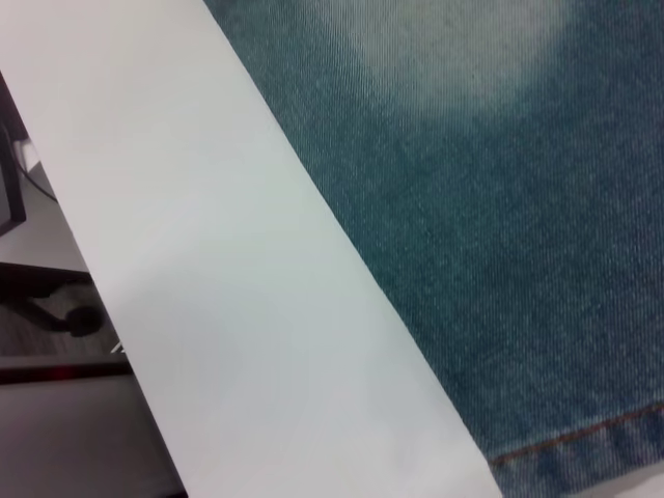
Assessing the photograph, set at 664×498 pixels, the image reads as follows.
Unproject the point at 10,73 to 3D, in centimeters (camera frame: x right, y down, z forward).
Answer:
(-17.5, -9.5, 33.9)

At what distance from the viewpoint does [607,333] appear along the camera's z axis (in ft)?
0.641

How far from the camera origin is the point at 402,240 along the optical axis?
22.7cm

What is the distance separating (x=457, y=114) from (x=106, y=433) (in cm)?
48.4

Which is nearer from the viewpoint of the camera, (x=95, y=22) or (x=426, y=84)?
(x=426, y=84)

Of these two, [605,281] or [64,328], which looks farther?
[64,328]

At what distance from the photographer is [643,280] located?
193 millimetres

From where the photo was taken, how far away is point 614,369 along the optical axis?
0.634 ft

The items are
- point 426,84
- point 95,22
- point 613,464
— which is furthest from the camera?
point 95,22

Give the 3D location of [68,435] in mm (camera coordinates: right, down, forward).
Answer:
(-231, 158, 544)

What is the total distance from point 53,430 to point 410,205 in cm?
44.0

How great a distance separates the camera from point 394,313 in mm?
227

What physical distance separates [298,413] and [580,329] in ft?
0.352

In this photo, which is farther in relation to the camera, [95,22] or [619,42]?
[95,22]

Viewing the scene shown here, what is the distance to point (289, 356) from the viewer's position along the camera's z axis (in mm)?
245

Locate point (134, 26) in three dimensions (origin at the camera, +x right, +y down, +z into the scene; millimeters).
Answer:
(-97, -107, 301)

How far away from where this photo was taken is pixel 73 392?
1.914 ft

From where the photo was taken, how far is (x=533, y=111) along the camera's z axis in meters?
0.213

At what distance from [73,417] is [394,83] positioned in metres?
0.464

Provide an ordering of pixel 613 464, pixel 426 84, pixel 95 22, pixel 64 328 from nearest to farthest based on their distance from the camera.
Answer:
pixel 613 464, pixel 426 84, pixel 95 22, pixel 64 328

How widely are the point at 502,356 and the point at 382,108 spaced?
0.329 ft

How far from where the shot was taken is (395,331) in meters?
0.226

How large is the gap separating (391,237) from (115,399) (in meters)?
0.479
